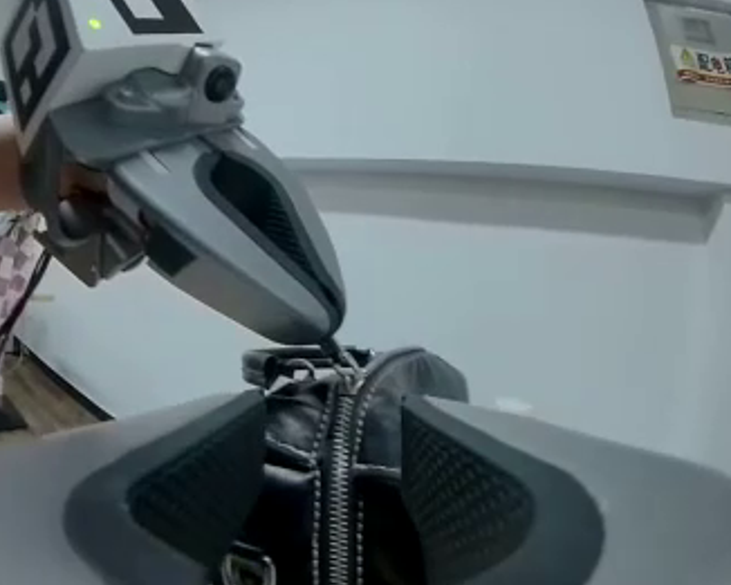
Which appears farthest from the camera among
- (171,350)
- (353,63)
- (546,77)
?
(171,350)

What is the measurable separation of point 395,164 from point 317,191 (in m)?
0.303

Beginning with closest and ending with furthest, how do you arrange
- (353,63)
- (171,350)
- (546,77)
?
(546,77) → (353,63) → (171,350)

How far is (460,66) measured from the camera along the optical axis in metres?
0.894

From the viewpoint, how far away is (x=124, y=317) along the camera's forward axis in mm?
1502

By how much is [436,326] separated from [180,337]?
107.7 cm

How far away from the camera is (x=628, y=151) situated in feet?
2.549

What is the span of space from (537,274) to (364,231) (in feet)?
1.855

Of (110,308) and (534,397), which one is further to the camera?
(110,308)

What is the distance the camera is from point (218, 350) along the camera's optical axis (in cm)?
131.0

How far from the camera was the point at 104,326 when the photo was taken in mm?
1565

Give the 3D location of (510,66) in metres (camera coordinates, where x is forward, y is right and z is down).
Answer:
(0.852, 0.457, -0.665)

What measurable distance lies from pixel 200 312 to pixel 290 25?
49.02 inches

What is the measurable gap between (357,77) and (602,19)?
2.758ft

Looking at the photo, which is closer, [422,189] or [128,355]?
[422,189]

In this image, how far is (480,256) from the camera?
1029mm

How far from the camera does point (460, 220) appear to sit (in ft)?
3.415

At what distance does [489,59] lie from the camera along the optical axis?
0.868 meters

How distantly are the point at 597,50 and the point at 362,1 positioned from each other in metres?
0.834

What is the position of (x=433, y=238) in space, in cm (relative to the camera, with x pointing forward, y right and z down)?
(107.0, 22.0, -16.9)

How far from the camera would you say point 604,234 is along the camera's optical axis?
0.914 m

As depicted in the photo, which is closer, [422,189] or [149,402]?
[422,189]

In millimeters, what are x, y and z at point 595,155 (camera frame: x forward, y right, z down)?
(807, 649, -355)
